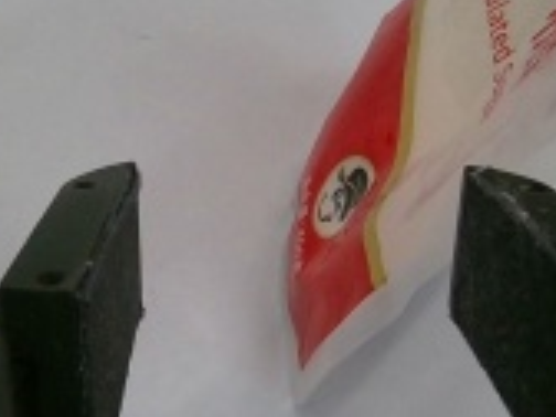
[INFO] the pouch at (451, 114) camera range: 16 centimetres
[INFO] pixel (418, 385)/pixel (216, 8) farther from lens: Pixel (216, 8)
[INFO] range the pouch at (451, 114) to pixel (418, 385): 9 centimetres
